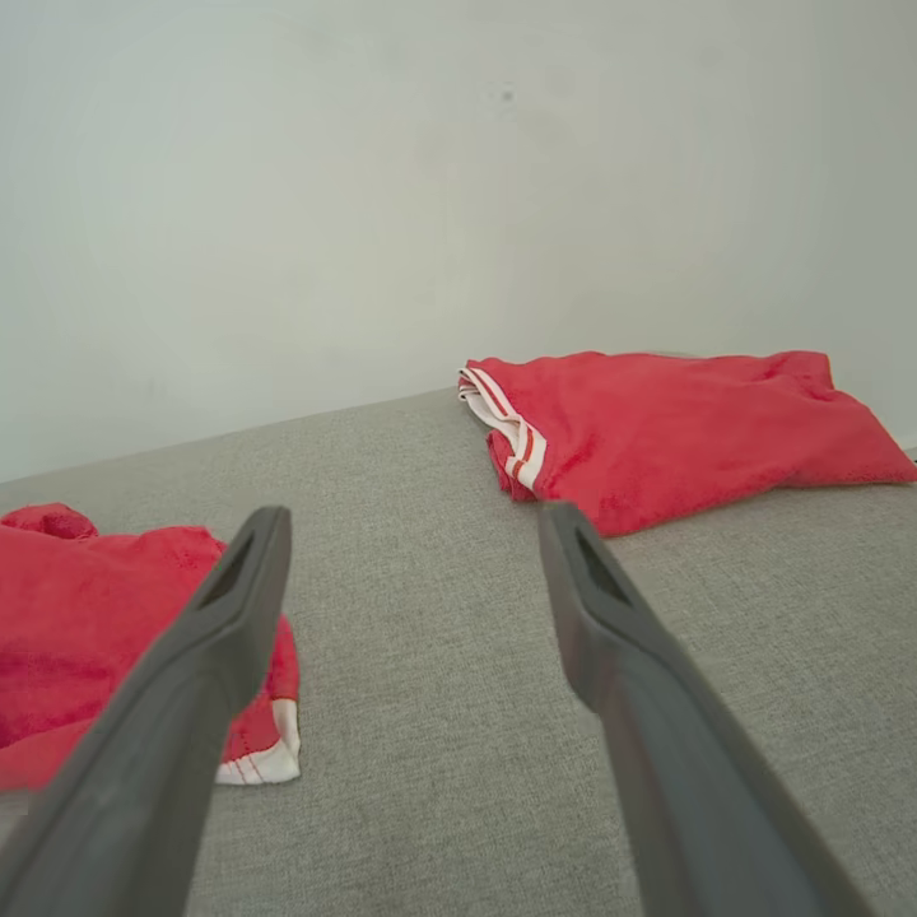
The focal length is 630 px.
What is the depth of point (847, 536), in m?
0.279
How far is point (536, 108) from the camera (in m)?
0.556
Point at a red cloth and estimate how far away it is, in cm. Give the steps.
Pixel: (647, 437)
Opposite edges: (490, 451), (881, 425)
Apparent span = √((881 - 490)² + (451 - 425)²) = 392 px
Physical span ≈ 20.7 cm
Depth = focal length × physical span / apparent span = 630 × 20.7 / 392 = 33.3 cm
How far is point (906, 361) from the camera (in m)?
0.730
